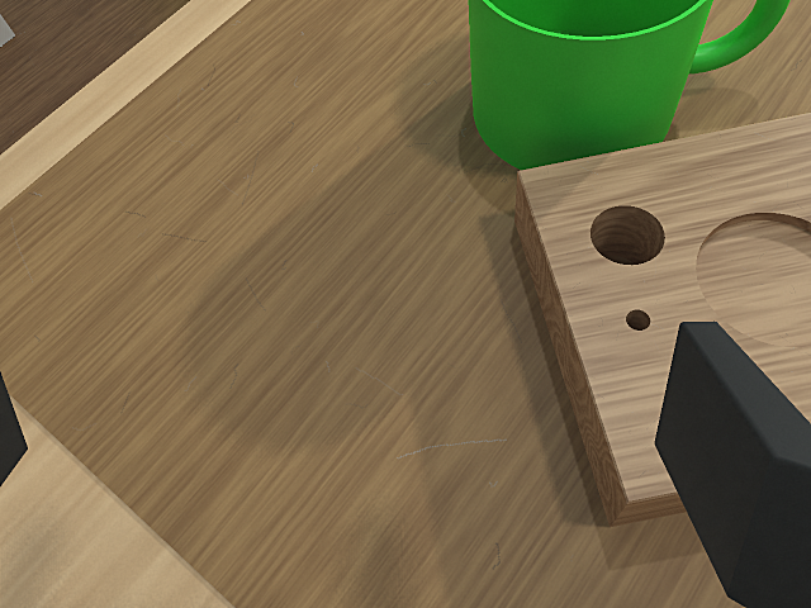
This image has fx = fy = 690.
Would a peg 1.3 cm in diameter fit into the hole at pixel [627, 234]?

Yes.

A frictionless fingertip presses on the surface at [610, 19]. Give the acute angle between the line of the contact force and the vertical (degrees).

89

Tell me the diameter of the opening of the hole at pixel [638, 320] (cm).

0.6

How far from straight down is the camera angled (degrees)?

30

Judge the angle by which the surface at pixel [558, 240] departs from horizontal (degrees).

0

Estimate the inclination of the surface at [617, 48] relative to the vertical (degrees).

0

